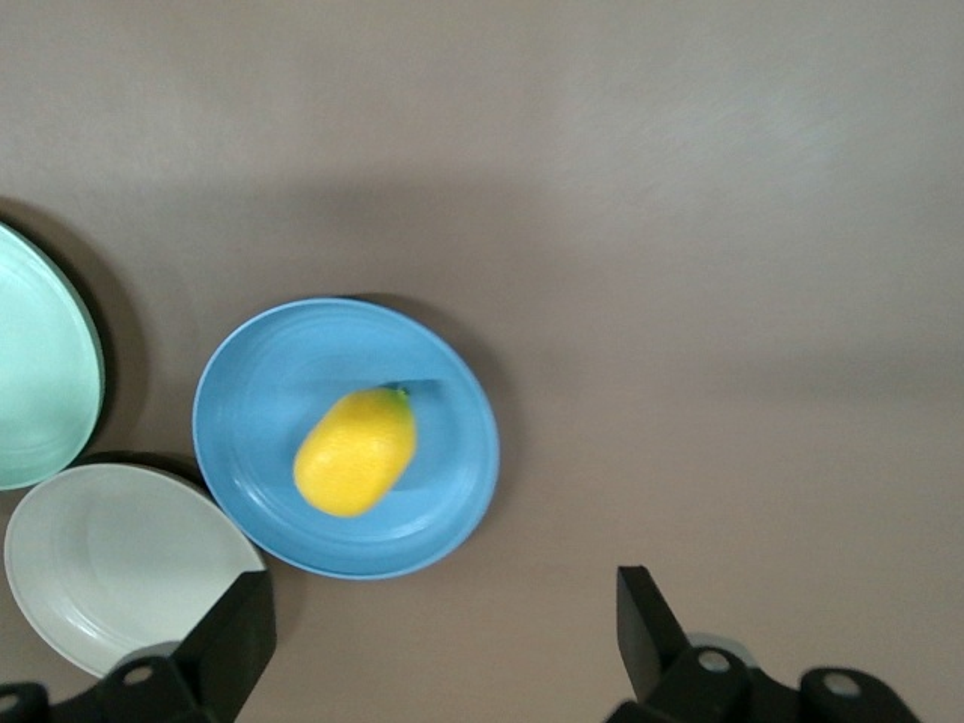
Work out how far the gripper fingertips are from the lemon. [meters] 0.18 m
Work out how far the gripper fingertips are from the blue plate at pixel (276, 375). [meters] 0.25 m
